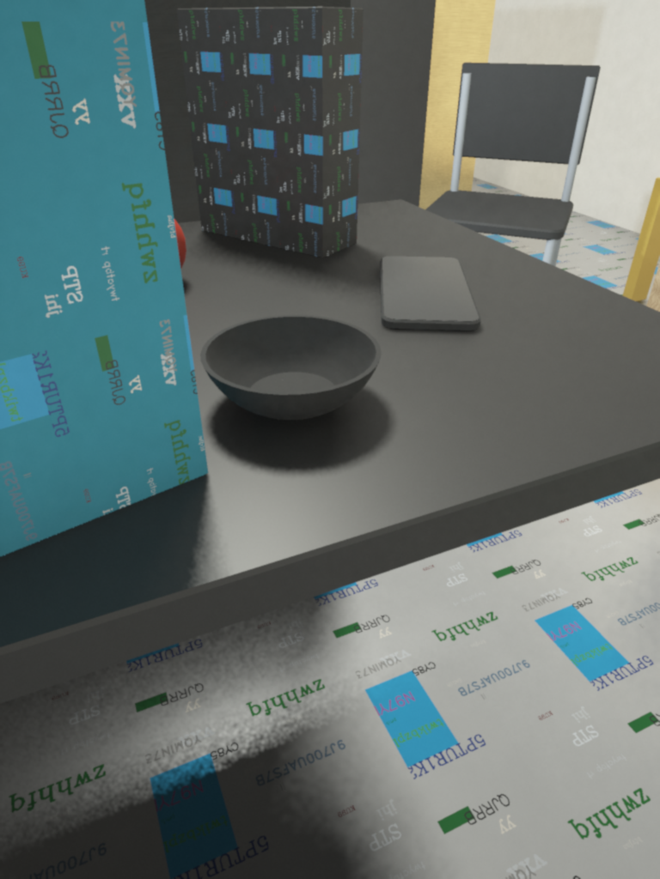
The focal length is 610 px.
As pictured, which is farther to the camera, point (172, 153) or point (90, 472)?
point (172, 153)

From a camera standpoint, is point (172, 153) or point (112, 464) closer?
point (112, 464)

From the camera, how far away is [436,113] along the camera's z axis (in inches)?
115.08

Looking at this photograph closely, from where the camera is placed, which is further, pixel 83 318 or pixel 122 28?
pixel 83 318

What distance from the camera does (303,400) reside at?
32.1 centimetres

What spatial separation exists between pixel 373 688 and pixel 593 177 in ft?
11.617

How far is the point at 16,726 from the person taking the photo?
994mm

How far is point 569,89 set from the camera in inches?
74.80

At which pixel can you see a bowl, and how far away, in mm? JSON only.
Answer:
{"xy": [290, 364], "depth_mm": 401}

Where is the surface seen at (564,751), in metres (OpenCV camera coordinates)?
(0.369, 0.493, 0.963)

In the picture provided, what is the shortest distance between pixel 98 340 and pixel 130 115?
8.4cm

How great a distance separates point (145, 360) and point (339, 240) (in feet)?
1.328

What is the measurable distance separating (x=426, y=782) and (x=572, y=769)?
228mm

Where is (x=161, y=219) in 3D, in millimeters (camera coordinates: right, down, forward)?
(-66, -87, 240)

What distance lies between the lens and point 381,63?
223.4cm

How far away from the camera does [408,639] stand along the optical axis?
113.9cm

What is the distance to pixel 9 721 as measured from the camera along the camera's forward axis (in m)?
1.001

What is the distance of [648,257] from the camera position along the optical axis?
2435 millimetres
